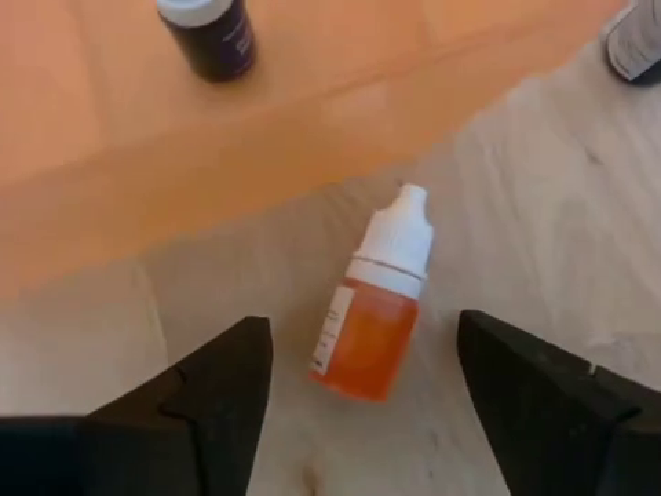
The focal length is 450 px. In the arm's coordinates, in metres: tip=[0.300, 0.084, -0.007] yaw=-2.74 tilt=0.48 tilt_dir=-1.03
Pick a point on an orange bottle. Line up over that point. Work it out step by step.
Orange bottle: pixel (372, 310)
Where the gripper would land: (368, 326)
Gap right in the image: about 0.001 m
Gap up in the image: about 0.004 m
Image right, in the arm's axes = (cos(yaw), sin(yaw)) = (cos(-2.74), sin(-2.74)) = (-0.920, -0.391)
Image up, in the arm's axes = (-sin(yaw), cos(yaw)) = (0.391, -0.920)
Move = gap right * image right + gap up * image up = 0.001 * (-0.920, -0.391) + 0.004 * (0.391, -0.920) = (0.001, -0.004) m
Target = tip + move = (0.300, 0.084) + (0.001, -0.004) = (0.301, 0.080) m
Length of the move = sqrt(0.001^2 + (-0.004)^2) = 0.004 m
Lined up to begin with (within 0.02 m)? 0.004 < 0.02, so yes
